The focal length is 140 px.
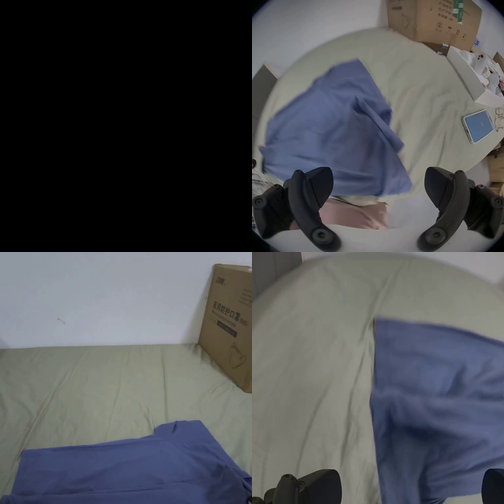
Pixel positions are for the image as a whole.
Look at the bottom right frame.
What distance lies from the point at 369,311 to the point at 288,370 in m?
0.196

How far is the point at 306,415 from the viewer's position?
18.5cm

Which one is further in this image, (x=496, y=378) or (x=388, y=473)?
(x=496, y=378)

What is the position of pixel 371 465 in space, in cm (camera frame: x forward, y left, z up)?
(15.6, 1.2, -10.6)

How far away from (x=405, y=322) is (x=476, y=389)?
18.7 cm

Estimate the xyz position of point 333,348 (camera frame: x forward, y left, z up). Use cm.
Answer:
(24.3, 7.7, 5.2)

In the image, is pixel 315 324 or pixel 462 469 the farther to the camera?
pixel 315 324

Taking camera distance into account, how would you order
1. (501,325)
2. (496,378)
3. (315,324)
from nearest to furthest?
(496,378), (315,324), (501,325)

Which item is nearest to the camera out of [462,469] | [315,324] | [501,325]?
[462,469]

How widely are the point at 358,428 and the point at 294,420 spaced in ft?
0.312

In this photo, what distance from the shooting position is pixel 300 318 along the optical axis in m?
0.298

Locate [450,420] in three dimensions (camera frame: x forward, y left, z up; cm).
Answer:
(18.0, -10.3, -5.9)

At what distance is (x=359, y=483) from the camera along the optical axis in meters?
0.145

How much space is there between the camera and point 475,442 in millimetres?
165

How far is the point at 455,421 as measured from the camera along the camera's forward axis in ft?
0.589

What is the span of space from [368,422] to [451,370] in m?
0.161

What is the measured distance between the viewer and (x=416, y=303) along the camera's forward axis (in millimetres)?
329

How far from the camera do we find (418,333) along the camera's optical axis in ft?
0.868

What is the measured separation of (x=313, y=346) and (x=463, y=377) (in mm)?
269

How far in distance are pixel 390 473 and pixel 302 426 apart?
5.21 inches

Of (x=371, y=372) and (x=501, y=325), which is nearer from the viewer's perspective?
(x=371, y=372)

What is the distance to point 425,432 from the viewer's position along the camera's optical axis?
178 mm

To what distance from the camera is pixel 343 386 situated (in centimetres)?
20.6
